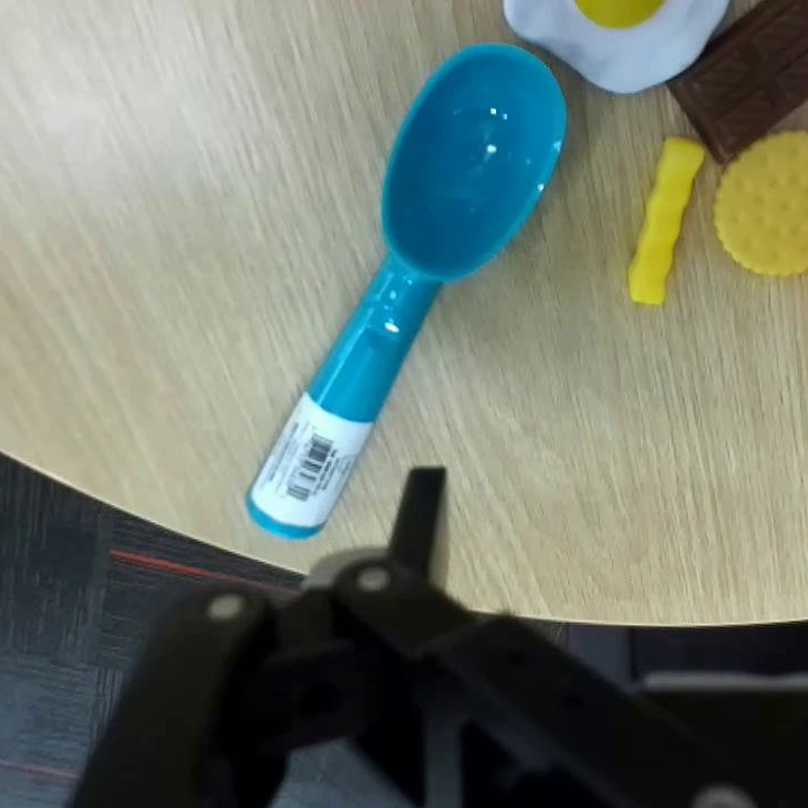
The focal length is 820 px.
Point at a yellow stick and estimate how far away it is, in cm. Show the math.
Pixel: (666, 222)
Edges: (640, 303), (687, 138)
Apparent span = sqrt((687 - 640)^2 + (303 - 138)^2) = 172 px
True span: about 5.4 cm
Depth = focal length * true span / apparent span = 820 * 5.4 / 172 = 25.7 cm
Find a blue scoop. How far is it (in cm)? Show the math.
Pixel: (473, 156)
Edges: (282, 538), (525, 50)
Apparent span = sqrt((525 - 282)^2 + (538 - 50)^2) = 545 px
True span: about 17.9 cm
Depth = focal length * true span / apparent span = 820 * 17.9 / 545 = 26.9 cm
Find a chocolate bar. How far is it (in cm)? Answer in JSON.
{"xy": [782, 66], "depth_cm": 25.4}
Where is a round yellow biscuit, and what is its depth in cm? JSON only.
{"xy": [787, 203], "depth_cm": 27.2}
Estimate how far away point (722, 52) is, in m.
0.252
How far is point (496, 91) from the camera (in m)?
0.241
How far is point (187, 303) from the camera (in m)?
0.287
